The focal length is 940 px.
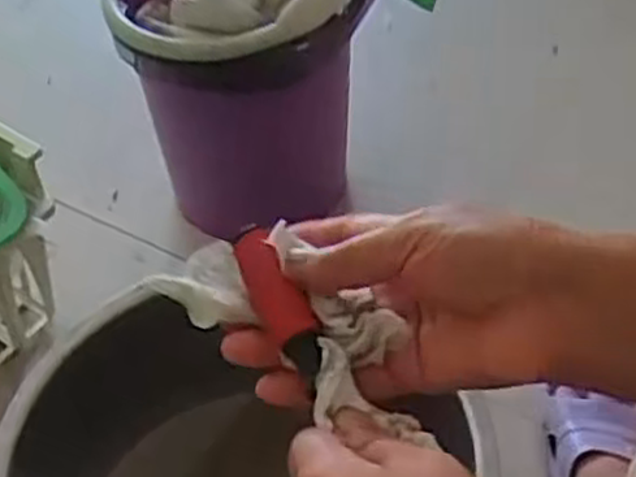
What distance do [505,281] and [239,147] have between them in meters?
0.703

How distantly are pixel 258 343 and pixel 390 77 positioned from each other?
855 millimetres

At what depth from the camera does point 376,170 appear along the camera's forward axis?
149.6cm

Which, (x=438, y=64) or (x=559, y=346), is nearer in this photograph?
(x=559, y=346)

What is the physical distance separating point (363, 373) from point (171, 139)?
2.273 feet

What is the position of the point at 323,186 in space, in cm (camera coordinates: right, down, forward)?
(0.6, -6.1, 110.2)

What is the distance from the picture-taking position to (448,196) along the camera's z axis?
5.260ft

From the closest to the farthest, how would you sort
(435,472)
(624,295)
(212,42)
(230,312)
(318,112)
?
(435,472) < (624,295) < (230,312) < (212,42) < (318,112)

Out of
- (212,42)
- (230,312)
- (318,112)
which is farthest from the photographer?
(318,112)

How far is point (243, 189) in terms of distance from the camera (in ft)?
3.597

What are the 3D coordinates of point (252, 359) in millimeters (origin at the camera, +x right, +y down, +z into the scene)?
(-28, 52, 403)

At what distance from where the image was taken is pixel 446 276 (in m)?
0.357

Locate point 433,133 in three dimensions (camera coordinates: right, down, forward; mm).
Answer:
(170, -155, 1388)

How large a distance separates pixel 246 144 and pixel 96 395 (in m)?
0.306

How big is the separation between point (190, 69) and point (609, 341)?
0.639 meters

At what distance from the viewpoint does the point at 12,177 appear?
0.918 m

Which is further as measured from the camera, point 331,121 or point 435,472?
point 331,121

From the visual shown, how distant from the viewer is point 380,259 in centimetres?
37.0

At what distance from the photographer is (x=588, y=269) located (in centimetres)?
34.1

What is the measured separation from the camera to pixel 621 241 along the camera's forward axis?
1.122ft

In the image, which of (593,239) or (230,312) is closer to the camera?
(593,239)

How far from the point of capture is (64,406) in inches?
37.05

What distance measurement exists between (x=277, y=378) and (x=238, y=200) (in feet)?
2.386
